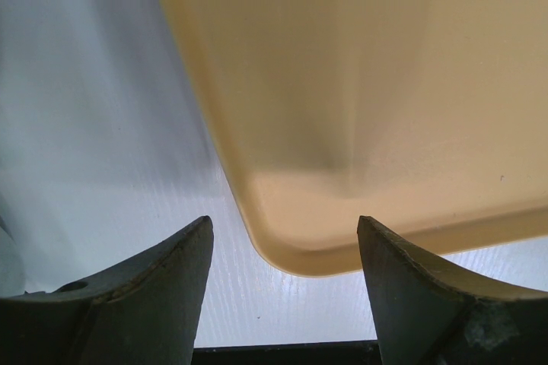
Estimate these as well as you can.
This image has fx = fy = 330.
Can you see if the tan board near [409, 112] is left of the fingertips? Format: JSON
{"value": false}
